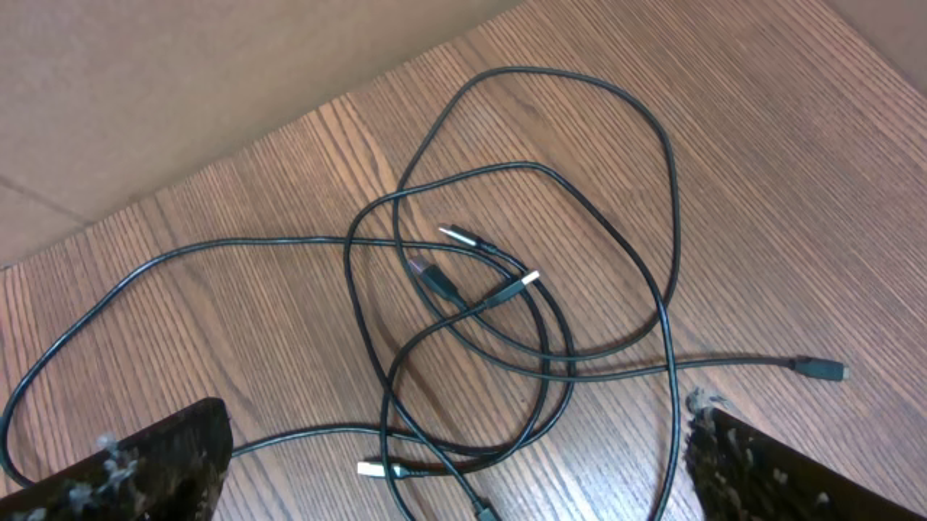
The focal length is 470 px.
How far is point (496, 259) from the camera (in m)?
0.341
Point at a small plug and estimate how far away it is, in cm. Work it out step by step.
Location: (826, 369)
Edge pixels: (791, 364), (850, 373)
Span in pixels = sqrt((850 - 791)^2 + (373 - 364)^2) = 60 px
True span ≈ 3.6 cm
Depth = focal length * true span / span in pixels = 470 * 3.6 / 60 = 28.2 cm
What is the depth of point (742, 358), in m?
0.309
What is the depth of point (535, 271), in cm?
32.6
